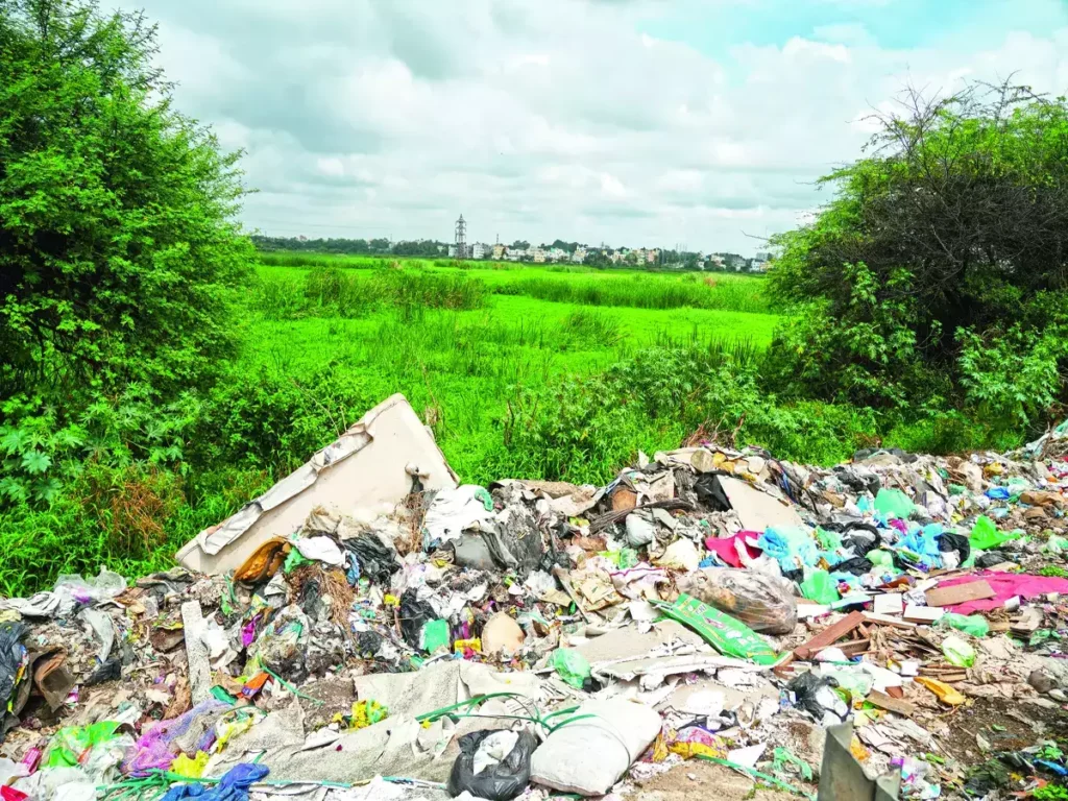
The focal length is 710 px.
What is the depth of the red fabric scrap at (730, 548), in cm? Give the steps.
Opposite edges: (704, 545), (761, 533)
Actual span ≈ 40.8 cm
Span in the image = √((761 - 704)² + (545 - 533)²) = 58 px
Depth = focal length × actual span / span in the image = 710 × 40.8 / 58 = 499.4 cm
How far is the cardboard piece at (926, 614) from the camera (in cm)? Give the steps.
Opposite edges: (903, 610), (942, 617)
Actual span ≈ 22.6 cm
Span in the image = √((942 - 903)² + (617 - 610)²) = 40 px
Depth = focal length × actual span / span in the image = 710 × 22.6 / 40 = 401.2 cm
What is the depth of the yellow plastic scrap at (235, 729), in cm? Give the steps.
Opposite edges: (212, 752), (263, 711)
Actual span ≈ 31.3 cm
Span in the image = √((263 - 212)² + (752 - 711)²) = 65 px
Depth = focal length × actual span / span in the image = 710 × 31.3 / 65 = 341.9 cm
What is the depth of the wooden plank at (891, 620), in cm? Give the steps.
Opposite edges: (863, 616), (916, 626)
Actual span ≈ 30.5 cm
Span in the image = √((916 - 863)² + (626 - 616)²) = 54 px
Depth = focal length × actual span / span in the image = 710 × 30.5 / 54 = 401.0 cm
